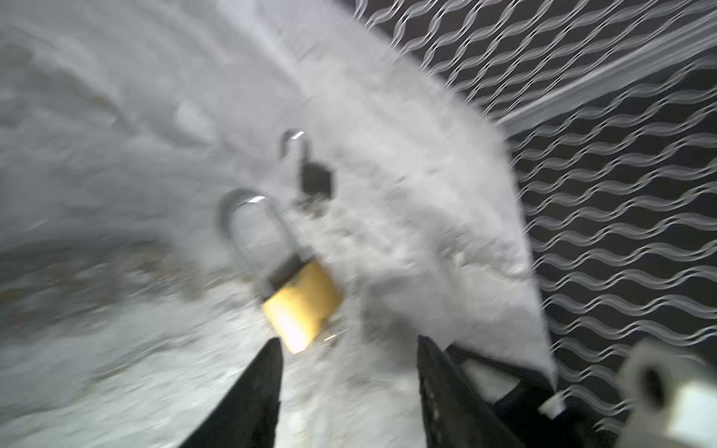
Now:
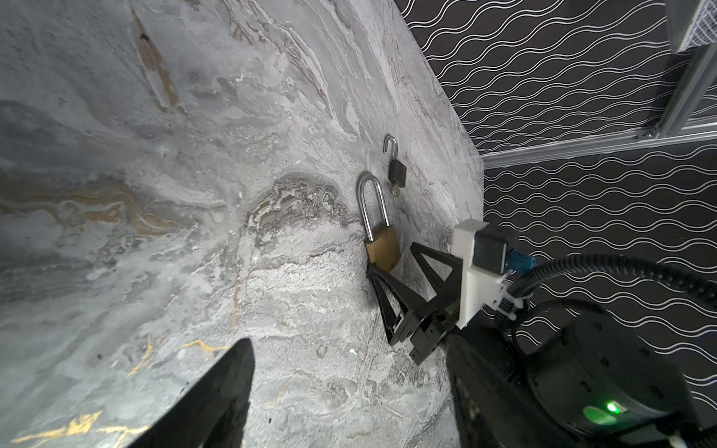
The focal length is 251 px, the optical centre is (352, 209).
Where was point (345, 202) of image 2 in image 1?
[194, 256]
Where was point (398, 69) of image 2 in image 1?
[299, 39]
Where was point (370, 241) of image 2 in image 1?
[267, 300]
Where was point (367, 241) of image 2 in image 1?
[263, 302]
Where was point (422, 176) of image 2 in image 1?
[382, 172]
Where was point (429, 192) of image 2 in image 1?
[400, 192]
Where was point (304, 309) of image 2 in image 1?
out of view
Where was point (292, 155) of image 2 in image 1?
[20, 215]
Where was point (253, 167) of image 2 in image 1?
out of view
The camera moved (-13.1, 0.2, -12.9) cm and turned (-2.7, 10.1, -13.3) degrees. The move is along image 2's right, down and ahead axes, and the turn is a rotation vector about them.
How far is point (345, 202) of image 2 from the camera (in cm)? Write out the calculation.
In image 1: (194, 256)
Lens distortion: small
Corrected for the turn = (194, 256) rotated by (2.7, -10.1, 13.3) degrees = (118, 202)
Shift in x = 118 − 345 = -227 px
Pixels from centre = 118 − 352 = -234 px
Depth = (focal length × move right − pixels from centre × move ahead) ÷ shift = (251 × (-13.1) − (-234) × (-12.9)) ÷ (-227) = (-3288.1 − 3018.6) ÷ (-227) = -6306.7 ÷ (-227) = 27.8 cm
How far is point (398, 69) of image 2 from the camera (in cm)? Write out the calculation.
In image 1: (299, 39)
Lens distortion: small, but non-square pixels can throw off triangulation
Depth by eye ≈ 38.6 cm
